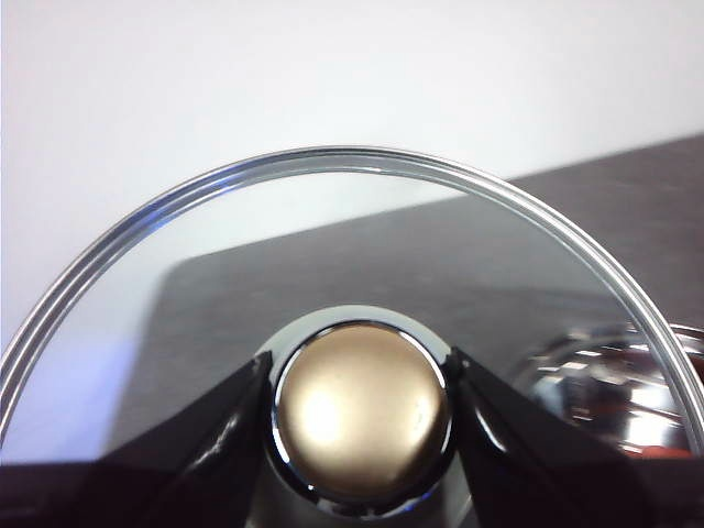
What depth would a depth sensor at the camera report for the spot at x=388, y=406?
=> roughly 10.2 centimeters
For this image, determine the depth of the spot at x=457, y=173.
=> roughly 18.6 centimeters
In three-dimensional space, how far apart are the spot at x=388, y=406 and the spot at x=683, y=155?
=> roughly 89.2 centimeters
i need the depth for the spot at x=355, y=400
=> roughly 10.3 centimeters
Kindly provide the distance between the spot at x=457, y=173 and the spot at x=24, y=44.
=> roughly 73.8 centimeters
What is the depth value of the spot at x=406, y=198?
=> roughly 85.8 centimeters
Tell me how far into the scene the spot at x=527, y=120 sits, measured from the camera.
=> roughly 76.1 centimeters
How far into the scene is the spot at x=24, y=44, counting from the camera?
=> roughly 67.2 centimeters
